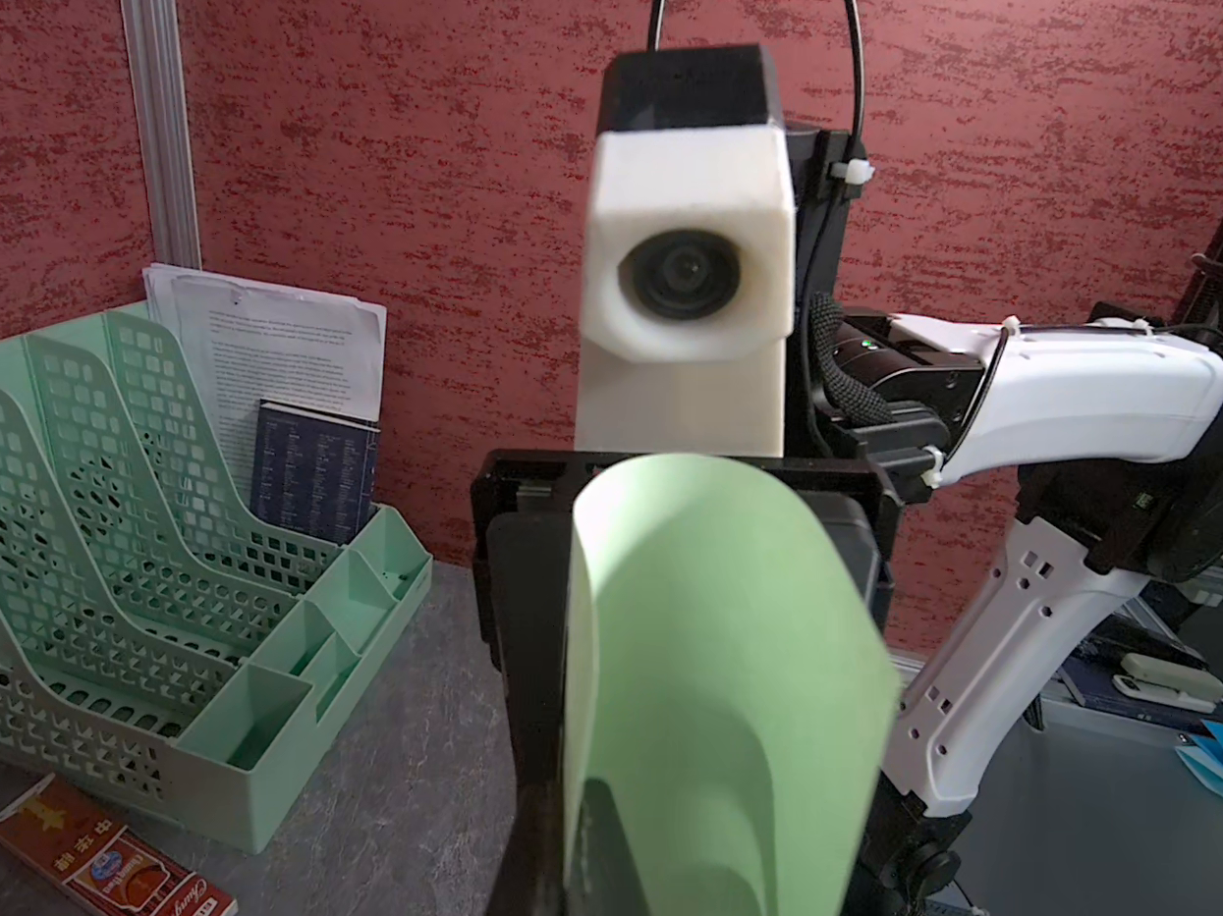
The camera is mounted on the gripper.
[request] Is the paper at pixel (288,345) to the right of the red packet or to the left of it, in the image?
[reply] Right
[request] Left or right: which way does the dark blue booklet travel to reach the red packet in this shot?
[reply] Left
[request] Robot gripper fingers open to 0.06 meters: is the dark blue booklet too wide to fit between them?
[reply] Yes
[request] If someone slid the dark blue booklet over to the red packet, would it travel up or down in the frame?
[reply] Down
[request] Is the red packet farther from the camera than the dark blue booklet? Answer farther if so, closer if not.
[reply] Closer
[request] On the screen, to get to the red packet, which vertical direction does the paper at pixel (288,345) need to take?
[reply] Down
